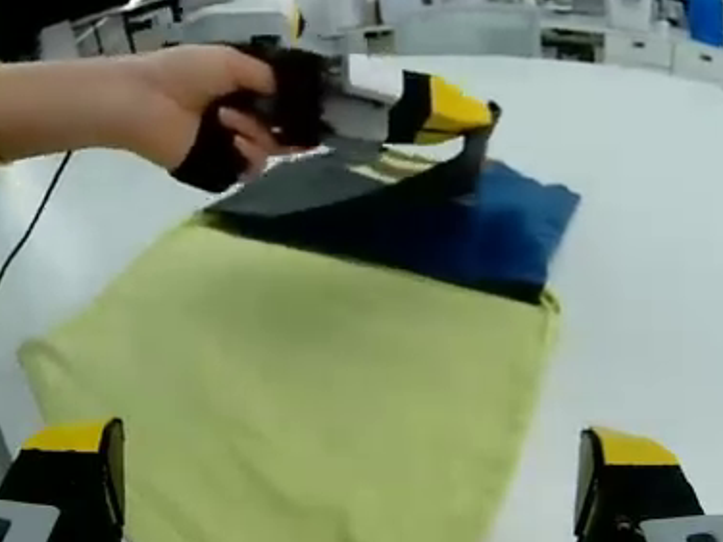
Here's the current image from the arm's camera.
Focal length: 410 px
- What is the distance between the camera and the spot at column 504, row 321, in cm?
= 23.5
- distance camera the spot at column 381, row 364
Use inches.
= 8.9
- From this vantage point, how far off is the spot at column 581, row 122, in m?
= 0.482
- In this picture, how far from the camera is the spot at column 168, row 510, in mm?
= 162
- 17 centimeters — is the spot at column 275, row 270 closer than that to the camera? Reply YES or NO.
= NO
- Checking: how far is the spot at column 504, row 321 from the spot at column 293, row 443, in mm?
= 139
